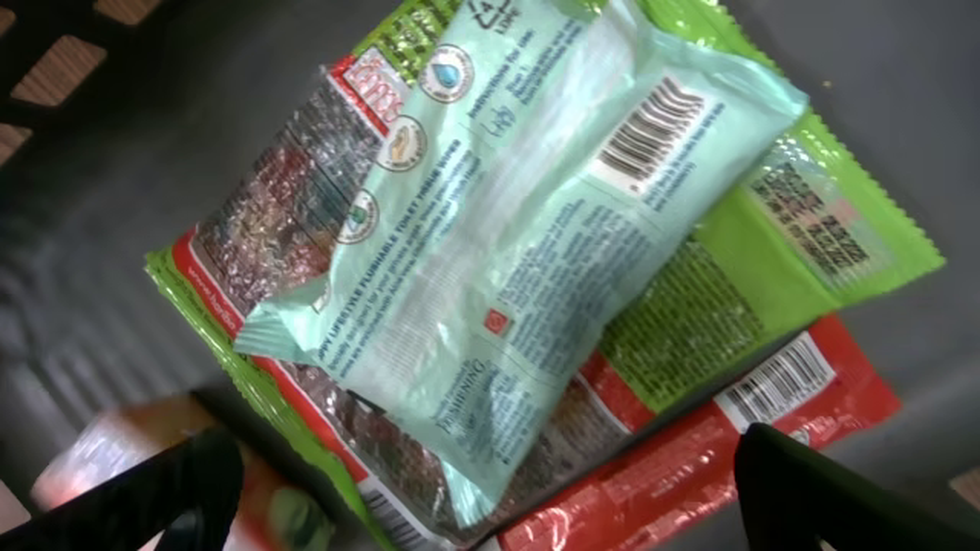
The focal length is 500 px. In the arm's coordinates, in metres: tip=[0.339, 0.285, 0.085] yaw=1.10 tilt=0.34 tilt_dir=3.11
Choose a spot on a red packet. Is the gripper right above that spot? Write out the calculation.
Red packet: pixel (697, 462)
Where the gripper would land: (517, 353)
Error right in the picture: about 0.055 m
Error up in the picture: about -0.029 m
Picture right, in the arm's axes = (cos(yaw), sin(yaw)) = (cos(1.10), sin(1.10)) = (0.454, 0.891)
Picture up, in the arm's axes = (-sin(yaw), cos(yaw)) = (-0.891, 0.454)
Move = error right * picture right + error up * picture up = 0.055 * (0.454, 0.891) + (-0.029) * (-0.891, 0.454) = (0.051, 0.036) m
New position = tip + move = (0.339, 0.285) + (0.051, 0.036) = (0.390, 0.321) m
Length of the move = sqrt(0.051^2 + 0.036^2) = 0.062 m
Lined up (within 0.02 m)? 0.062 >= 0.02, so no
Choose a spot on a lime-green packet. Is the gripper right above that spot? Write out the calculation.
Lime-green packet: pixel (810, 230)
Where the gripper would land: (517, 353)
Error right in the picture: about 0.073 m
Error up in the picture: about 0.042 m
Picture right, in the arm's axes = (cos(yaw), sin(yaw)) = (cos(1.10), sin(1.10)) = (0.454, 0.891)
Picture up, in the arm's axes = (-sin(yaw), cos(yaw)) = (-0.891, 0.454)
Move = error right * picture right + error up * picture up = 0.073 * (0.454, 0.891) + 0.042 * (-0.891, 0.454) = (-0.004, 0.084) m
New position = tip + move = (0.339, 0.285) + (-0.004, 0.084) = (0.335, 0.369) m
Length of the move = sqrt((-0.004)^2 + 0.084^2) = 0.084 m
Lined up (within 0.02 m)? 0.084 >= 0.02, so no
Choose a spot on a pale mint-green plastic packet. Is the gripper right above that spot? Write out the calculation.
Pale mint-green plastic packet: pixel (521, 262)
Where the gripper would land: (517, 353)
Error right in the picture: about 0.004 m
Error up in the picture: about 0.034 m
Picture right, in the arm's axes = (cos(yaw), sin(yaw)) = (cos(1.10), sin(1.10)) = (0.454, 0.891)
Picture up, in the arm's axes = (-sin(yaw), cos(yaw)) = (-0.891, 0.454)
Move = error right * picture right + error up * picture up = 0.004 * (0.454, 0.891) + 0.034 * (-0.891, 0.454) = (-0.028, 0.019) m
New position = tip + move = (0.339, 0.285) + (-0.028, 0.019) = (0.311, 0.304) m
Length of the move = sqrt((-0.028)^2 + 0.019^2) = 0.034 m
Lined up (within 0.02 m)? 0.034 >= 0.02, so no
